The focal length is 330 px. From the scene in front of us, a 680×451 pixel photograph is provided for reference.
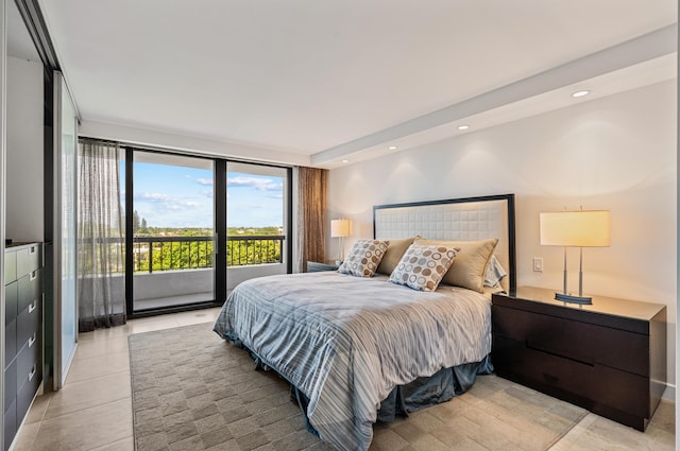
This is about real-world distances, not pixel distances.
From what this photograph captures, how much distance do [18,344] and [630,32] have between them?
411 centimetres

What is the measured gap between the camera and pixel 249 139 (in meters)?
4.60

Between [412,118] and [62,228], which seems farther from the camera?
[412,118]

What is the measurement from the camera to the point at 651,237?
242cm

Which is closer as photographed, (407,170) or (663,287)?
(663,287)

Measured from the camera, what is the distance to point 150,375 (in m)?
2.74

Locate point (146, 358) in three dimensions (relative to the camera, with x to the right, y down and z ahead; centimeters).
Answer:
(-181, 124, 308)

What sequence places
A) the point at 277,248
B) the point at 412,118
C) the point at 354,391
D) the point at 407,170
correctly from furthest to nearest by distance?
the point at 277,248 > the point at 407,170 > the point at 412,118 > the point at 354,391

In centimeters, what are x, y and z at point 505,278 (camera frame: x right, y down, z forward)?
(164, 53, 328)

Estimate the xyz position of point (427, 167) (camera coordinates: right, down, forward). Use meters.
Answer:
(1.11, -0.74, 4.16)

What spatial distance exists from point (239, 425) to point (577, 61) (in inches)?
134

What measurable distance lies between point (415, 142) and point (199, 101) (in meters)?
2.49

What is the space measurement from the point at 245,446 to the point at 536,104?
3.32m

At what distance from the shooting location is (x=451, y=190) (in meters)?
3.88

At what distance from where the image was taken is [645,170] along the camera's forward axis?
2441 mm

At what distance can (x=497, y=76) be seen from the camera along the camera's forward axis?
2654 millimetres

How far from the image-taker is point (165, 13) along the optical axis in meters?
1.89

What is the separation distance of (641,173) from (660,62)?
30.6 inches

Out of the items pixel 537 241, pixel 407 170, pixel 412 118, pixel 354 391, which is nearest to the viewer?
pixel 354 391

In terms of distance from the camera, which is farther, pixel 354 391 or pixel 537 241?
pixel 537 241

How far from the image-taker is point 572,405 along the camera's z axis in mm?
2275

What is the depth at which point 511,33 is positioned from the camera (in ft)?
6.77

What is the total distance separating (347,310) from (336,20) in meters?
1.80
